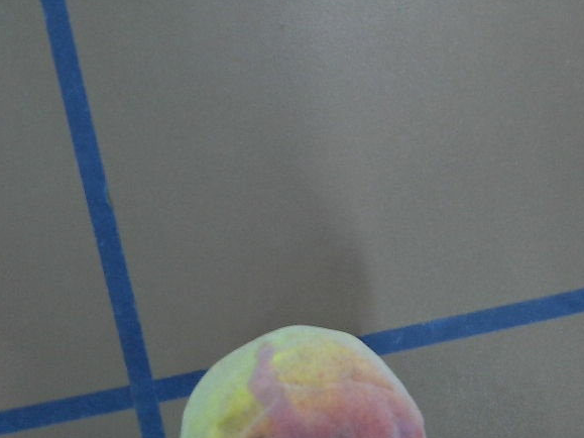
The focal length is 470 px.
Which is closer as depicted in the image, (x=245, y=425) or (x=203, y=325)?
(x=245, y=425)

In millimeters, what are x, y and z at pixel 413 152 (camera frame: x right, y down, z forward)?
(51, -28, 197)

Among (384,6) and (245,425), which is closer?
(245,425)

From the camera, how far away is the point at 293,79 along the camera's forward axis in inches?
7.67

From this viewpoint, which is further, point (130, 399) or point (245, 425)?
point (130, 399)

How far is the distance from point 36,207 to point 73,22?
0.260 ft

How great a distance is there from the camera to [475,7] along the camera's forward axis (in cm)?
19.6

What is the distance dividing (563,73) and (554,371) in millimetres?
127

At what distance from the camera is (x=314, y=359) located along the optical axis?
144 mm

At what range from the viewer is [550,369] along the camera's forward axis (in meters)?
0.201

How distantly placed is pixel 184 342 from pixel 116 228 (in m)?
0.056

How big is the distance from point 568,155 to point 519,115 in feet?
0.088

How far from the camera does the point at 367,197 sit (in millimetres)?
197

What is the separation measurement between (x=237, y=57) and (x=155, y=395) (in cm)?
14.7

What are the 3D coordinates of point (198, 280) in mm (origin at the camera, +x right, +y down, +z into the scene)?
(-40, 26, 196)

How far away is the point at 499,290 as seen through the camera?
0.199 metres

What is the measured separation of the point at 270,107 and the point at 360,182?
49mm

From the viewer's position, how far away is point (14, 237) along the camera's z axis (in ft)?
0.634

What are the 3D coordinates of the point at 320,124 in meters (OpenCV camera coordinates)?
(0.012, -0.040, 0.196)

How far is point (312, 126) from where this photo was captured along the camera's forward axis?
0.196 meters

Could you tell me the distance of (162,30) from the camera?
0.193 meters
